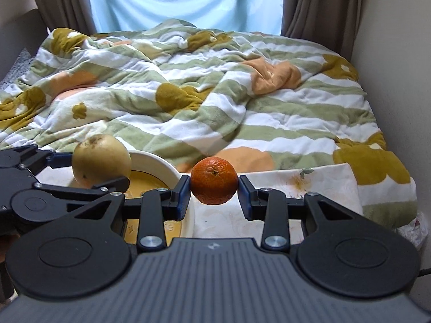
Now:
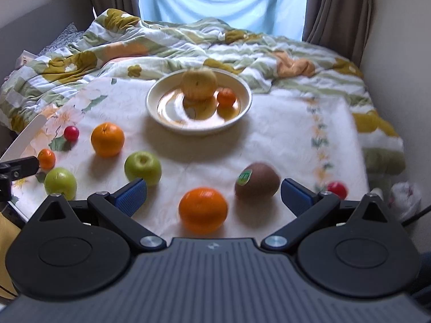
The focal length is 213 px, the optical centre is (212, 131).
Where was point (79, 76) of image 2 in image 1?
[30, 118]
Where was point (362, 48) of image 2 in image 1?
[353, 37]
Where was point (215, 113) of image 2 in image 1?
hidden
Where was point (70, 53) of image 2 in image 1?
[20, 90]
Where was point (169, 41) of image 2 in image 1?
[119, 62]
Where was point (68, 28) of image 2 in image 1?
[21, 55]
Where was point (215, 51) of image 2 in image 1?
[175, 66]
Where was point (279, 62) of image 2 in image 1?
[255, 74]
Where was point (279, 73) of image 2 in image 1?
[255, 91]
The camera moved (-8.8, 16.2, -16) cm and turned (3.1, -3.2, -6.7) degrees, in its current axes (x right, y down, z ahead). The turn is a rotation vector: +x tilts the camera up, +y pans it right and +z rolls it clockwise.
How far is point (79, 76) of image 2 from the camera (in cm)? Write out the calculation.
Same point in image 1: (30, 118)
Lens distortion: too large to triangulate
Depth by eye ≈ 86.7 cm
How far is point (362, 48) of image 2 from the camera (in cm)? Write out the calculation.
Same point in image 1: (353, 37)
Lens distortion: too large to triangulate
Depth by eye ≈ 101.2 cm
